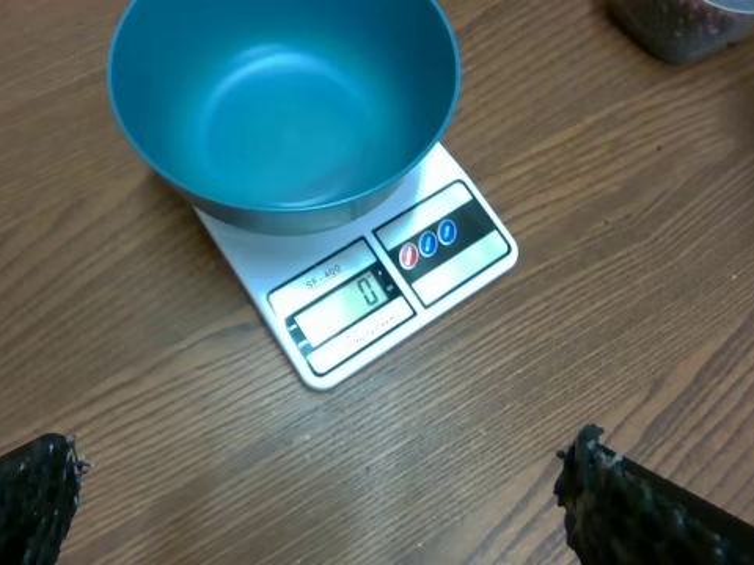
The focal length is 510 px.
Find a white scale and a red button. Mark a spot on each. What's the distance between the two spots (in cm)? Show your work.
White scale: pixel (354, 283), depth ≈ 29.1 cm
Red button: pixel (410, 253), depth ≈ 29.9 cm
Difference in the image plane ≈ 3.8 cm
Depth difference = 29.9 - 29.1 = 0.8 cm
Total distance = sqrt(difference in the image plane^2 + depth difference^2) = sqrt(3.8^2 + 0.8^2) = 3.9 cm
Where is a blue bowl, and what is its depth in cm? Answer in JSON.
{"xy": [285, 96], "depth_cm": 30.8}
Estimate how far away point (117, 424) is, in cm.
28.0
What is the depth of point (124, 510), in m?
0.265
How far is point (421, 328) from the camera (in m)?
0.290
